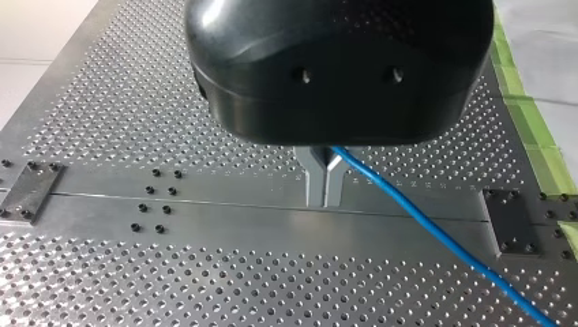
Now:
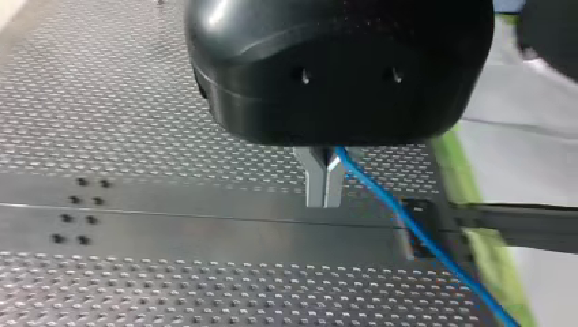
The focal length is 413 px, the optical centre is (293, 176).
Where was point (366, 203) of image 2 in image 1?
[443, 194]
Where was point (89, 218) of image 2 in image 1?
[165, 208]
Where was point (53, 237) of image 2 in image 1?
[133, 226]
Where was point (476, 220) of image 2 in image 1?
[571, 213]
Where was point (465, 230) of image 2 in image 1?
[560, 225]
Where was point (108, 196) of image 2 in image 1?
[181, 187]
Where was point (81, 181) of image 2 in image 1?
[155, 172]
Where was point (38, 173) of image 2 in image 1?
[116, 165]
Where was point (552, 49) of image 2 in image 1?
out of view
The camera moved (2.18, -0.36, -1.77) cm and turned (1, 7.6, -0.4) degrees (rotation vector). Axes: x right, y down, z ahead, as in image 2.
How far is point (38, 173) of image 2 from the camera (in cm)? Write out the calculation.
Match in image 1: (116, 165)
Lens distortion: small
With the camera's turn undone = (116, 165) rotated by (-1, -7.6, 0.4) degrees = (47, 170)
Parallax in x = 47 - 38 = 9 px, too small to triangulate
Depth ≈ 56.2 cm
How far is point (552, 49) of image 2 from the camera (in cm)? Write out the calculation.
Match in image 1: out of view, so can't triangulate
Depth ≈ 95.3 cm
